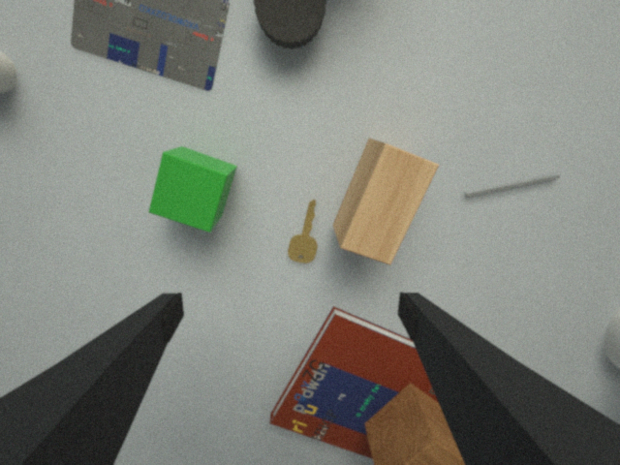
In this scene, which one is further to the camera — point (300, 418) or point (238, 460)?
point (238, 460)

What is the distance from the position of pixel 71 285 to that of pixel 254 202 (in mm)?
153

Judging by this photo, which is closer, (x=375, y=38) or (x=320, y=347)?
(x=375, y=38)

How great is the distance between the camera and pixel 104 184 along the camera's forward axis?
24.0 cm

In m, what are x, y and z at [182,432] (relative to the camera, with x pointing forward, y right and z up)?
(0.313, -0.114, -0.179)

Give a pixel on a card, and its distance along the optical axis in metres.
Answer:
(154, 35), 0.212 metres

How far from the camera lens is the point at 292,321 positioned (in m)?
0.281

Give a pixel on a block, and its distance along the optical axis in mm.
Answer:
(382, 201), 203 mm

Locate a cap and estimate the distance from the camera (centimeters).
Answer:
[290,20], 19.5 centimeters

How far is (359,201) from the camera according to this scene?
205mm

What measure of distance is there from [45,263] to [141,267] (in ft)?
0.226

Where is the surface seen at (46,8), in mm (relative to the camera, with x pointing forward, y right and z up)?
(206, -155, 132)

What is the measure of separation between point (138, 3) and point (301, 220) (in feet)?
0.542

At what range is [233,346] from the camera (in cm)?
28.7

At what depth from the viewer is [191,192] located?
0.677ft

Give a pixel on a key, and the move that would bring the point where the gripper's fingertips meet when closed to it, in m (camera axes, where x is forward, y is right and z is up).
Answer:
(304, 240), offset (0.094, 0.004, 0.027)

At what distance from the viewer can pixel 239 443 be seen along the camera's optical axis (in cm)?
32.0

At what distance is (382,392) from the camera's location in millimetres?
293

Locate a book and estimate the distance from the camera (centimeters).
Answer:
[348,381], 28.8 centimeters

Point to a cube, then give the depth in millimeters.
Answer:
(192,188), 206 millimeters

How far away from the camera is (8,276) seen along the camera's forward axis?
25.9 cm

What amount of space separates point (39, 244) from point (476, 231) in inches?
12.58

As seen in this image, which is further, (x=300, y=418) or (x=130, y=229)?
(x=300, y=418)
